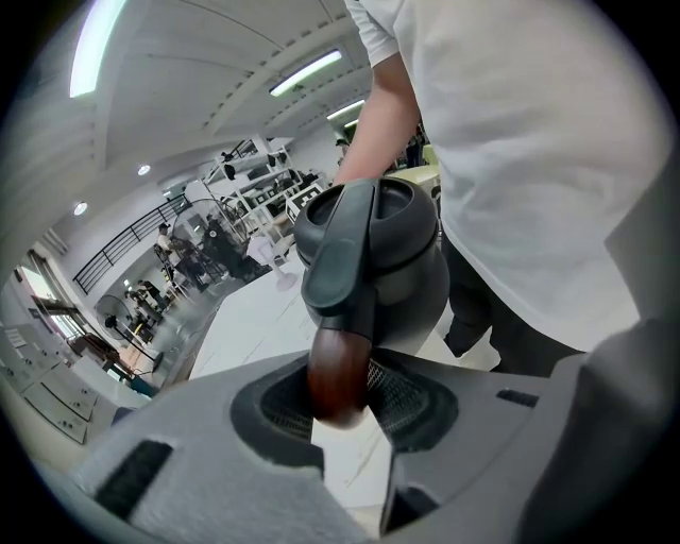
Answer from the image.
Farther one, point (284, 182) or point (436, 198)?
point (284, 182)
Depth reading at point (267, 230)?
roughly 2.47 metres
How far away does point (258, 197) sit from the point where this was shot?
roughly 2.56 metres
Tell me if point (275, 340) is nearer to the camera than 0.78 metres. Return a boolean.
true
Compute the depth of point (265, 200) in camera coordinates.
roughly 2.67 metres
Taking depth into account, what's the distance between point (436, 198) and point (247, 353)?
roughly 1.34 metres
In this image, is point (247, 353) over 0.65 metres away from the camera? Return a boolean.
false
